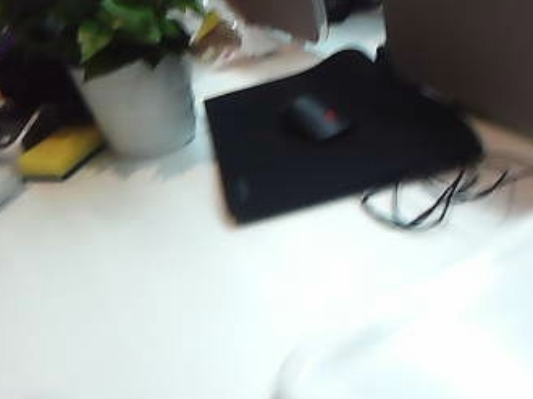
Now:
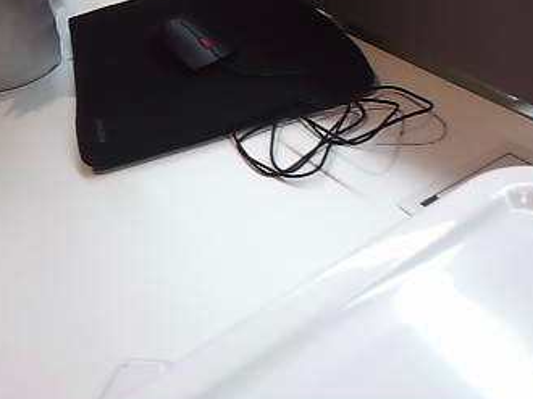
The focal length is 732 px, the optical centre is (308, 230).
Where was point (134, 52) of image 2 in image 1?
[265, 126]
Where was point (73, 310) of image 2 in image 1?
[231, 333]
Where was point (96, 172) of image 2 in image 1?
[238, 224]
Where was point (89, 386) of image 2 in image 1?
[253, 393]
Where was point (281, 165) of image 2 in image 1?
[405, 220]
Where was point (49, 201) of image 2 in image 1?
[199, 246]
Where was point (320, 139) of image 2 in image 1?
[439, 197]
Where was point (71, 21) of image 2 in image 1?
[206, 102]
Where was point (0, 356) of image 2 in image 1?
[172, 368]
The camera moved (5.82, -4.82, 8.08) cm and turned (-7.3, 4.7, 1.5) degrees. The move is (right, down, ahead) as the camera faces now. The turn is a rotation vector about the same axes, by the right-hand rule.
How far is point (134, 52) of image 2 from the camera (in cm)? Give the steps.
Same point in image 1: (265, 126)
Lens distortion: small
Without the rotation = (265, 126) rotated by (7.3, -4.7, -1.5) degrees = (198, 29)
Shift in x = 198 - 134 = 64 px
Pixels from centre = 198 - 308 = -110 px
Depth = (focal length · move right - pixels from centre · move ahead) / shift = (732 · 5.82 - (-110) · 8.08) / 64 = (4260.24 - (-888.8)) / 64 = 5149.04 / 64 = 80.5 cm
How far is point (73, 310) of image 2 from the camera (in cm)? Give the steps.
Same point in image 1: (231, 333)
Lens distortion: small
Without the rotation = (231, 333) rotated by (7.3, -4.7, -1.5) degrees = (172, 242)
Shift in x = 172 - 73 = 99 px
Pixels from centre = 172 - 308 = -136 px
Depth = (focal length · move right - pixels from centre · move ahead) / shift = (732 · 5.82 - (-136) · 8.08) / 99 = (4260.24 - (-1098.88)) / 99 = 5359.12 / 99 = 54.1 cm
